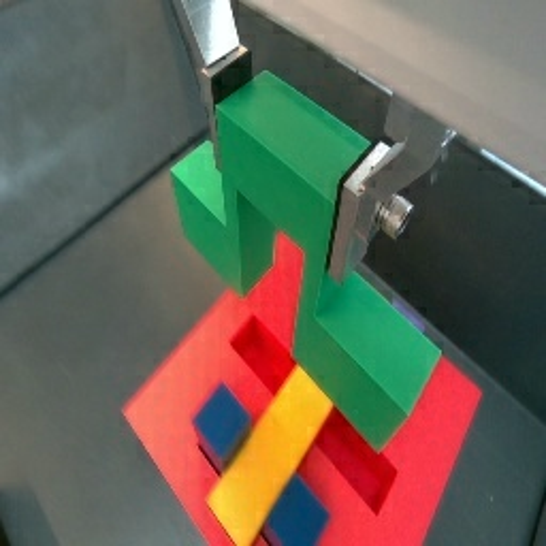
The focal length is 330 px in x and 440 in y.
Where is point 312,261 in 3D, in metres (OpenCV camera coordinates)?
(0.019, -0.003, 0.136)

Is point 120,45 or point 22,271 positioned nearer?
point 22,271

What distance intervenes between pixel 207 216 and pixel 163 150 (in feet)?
1.101

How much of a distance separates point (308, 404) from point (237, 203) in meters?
0.154

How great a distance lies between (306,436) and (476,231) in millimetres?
226

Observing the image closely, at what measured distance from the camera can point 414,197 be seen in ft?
1.169

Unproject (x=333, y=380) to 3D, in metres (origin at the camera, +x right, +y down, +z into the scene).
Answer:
(0.034, 0.042, 0.171)

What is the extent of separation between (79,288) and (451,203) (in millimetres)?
421

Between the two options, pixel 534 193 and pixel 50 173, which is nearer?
pixel 534 193

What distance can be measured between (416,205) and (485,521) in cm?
23.8

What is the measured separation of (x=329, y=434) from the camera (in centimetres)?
32.0

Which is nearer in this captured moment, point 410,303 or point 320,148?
point 320,148

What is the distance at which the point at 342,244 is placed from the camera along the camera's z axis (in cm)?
11.8

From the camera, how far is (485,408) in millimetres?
355

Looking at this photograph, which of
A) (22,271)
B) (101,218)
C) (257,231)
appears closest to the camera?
(257,231)

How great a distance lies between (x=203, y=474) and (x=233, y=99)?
22.1cm

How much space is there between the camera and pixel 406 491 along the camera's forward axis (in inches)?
10.52

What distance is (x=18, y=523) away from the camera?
293 millimetres

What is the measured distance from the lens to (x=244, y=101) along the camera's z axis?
139 mm

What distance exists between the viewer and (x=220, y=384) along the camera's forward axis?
0.242 m

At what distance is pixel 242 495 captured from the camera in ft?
0.775

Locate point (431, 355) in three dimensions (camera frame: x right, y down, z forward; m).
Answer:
(0.074, 0.028, 0.148)

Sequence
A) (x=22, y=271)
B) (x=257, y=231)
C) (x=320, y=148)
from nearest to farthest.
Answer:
(x=320, y=148), (x=257, y=231), (x=22, y=271)
